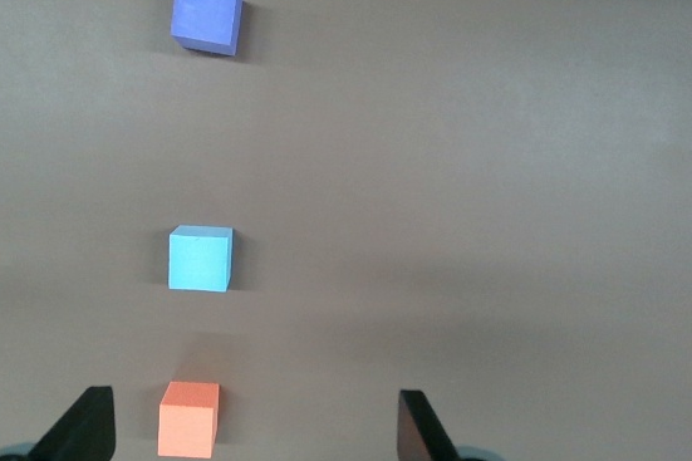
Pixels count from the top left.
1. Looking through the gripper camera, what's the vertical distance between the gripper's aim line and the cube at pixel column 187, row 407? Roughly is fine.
8 inches down
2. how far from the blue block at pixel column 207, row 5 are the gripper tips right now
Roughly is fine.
17 inches
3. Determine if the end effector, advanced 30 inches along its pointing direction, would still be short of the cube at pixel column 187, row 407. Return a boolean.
false
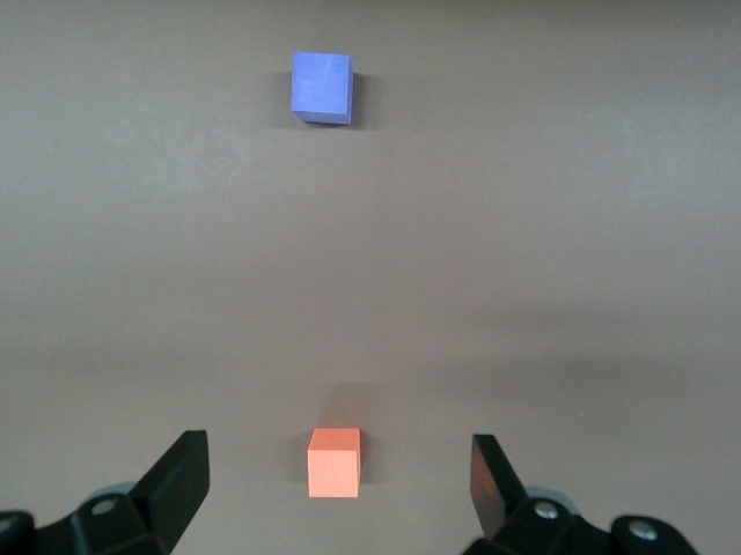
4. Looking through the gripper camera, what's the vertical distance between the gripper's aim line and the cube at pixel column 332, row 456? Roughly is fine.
8 inches down
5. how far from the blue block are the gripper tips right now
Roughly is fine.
16 inches
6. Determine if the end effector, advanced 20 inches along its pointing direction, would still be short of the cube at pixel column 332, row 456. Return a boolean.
false
